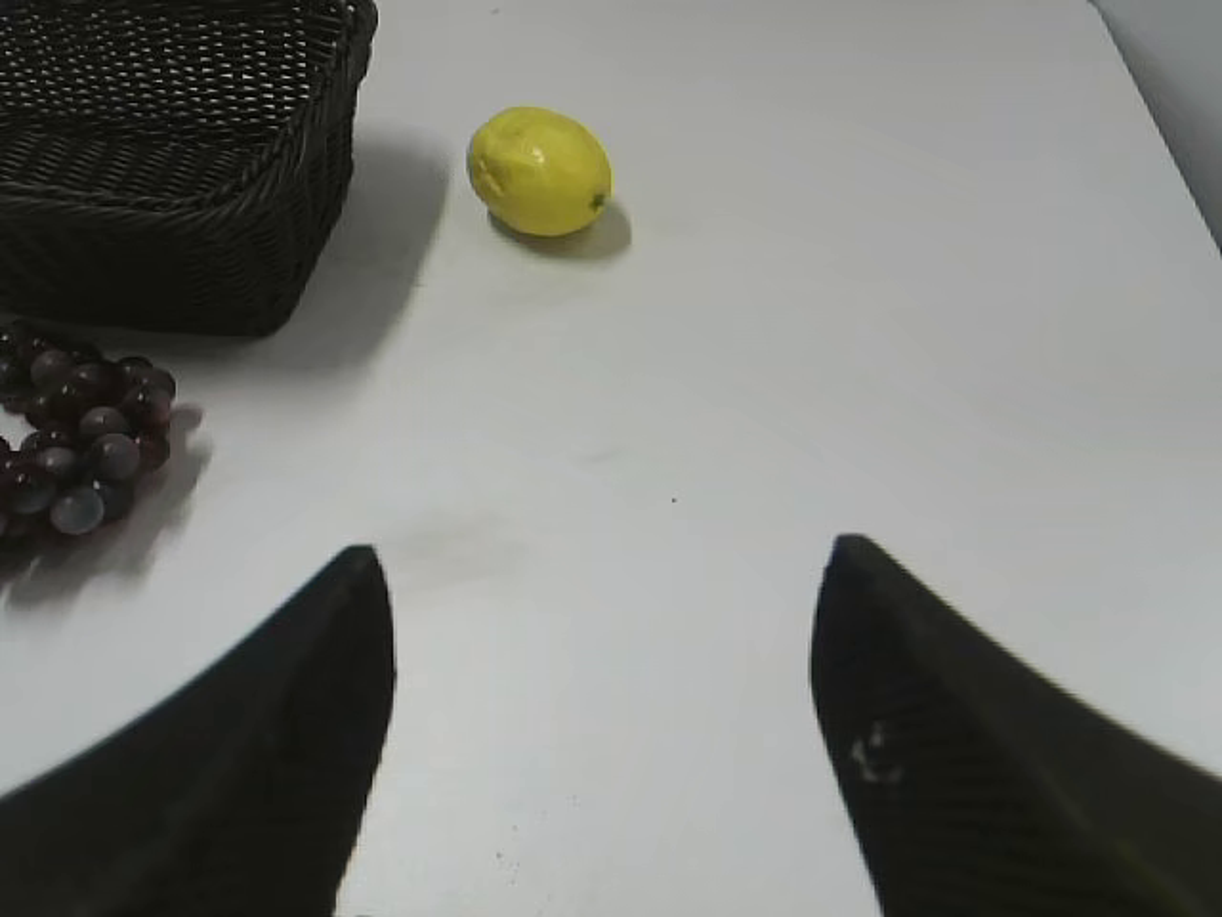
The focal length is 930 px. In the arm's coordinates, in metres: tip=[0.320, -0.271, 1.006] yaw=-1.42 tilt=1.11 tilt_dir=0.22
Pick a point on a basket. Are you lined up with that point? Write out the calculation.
Basket: pixel (172, 239)
Spot straight below the gripper: below the image
Gap right in the image ≈ -0.200 m
Gap up in the image ≈ 0.265 m
Image right, in the arm's axes = (cos(yaw), sin(yaw)) = (cos(-1.42), sin(-1.42)) = (0.150, -0.989)
Image up, in the arm's axes = (-sin(yaw), cos(yaw)) = (0.989, 0.150)
Move = gap right × image right + gap up × image up = -0.200 × (0.150, -0.989) + 0.265 × (0.989, 0.150) = (0.232, 0.238) m
Goal = tip + move = (0.320, -0.271) + (0.232, 0.238) = (0.552, -0.033) m
Distance to move = √(0.232² + 0.238²) = 0.332 m
Lined up (within 0.02 m)? 0.332 ≥ 0.02, so no
